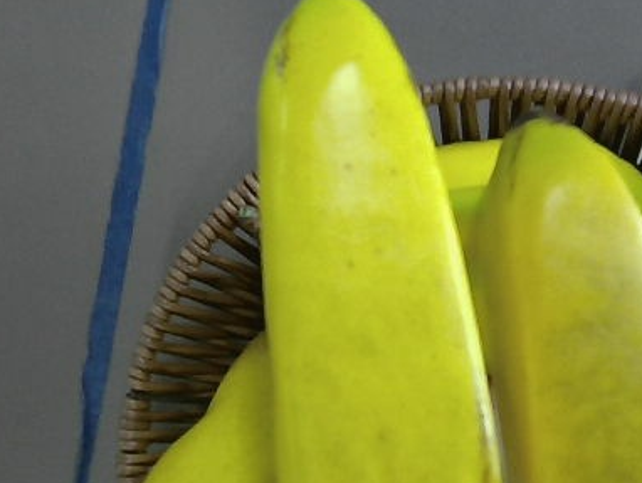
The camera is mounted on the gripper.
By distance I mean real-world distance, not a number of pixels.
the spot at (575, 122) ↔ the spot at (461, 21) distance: 3 inches
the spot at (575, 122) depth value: 9 inches
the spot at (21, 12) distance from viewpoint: 12 inches
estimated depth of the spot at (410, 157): 6 inches
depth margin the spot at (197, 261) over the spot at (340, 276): 4 inches
